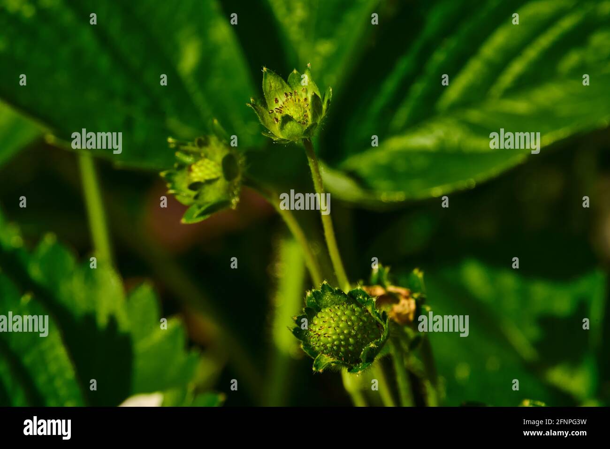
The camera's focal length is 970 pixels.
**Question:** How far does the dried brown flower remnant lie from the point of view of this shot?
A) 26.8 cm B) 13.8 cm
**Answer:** B) 13.8 cm

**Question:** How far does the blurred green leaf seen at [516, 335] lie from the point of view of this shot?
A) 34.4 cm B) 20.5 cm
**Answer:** B) 20.5 cm

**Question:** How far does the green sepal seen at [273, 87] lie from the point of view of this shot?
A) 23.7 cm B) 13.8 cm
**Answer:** B) 13.8 cm

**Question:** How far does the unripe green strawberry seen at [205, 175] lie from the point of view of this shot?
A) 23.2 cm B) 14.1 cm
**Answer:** B) 14.1 cm

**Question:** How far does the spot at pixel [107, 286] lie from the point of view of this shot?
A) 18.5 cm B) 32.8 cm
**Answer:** A) 18.5 cm

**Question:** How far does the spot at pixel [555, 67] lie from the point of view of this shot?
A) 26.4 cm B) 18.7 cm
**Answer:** B) 18.7 cm

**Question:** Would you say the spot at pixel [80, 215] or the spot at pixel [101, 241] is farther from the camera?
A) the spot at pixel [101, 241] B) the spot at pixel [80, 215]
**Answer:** B) the spot at pixel [80, 215]

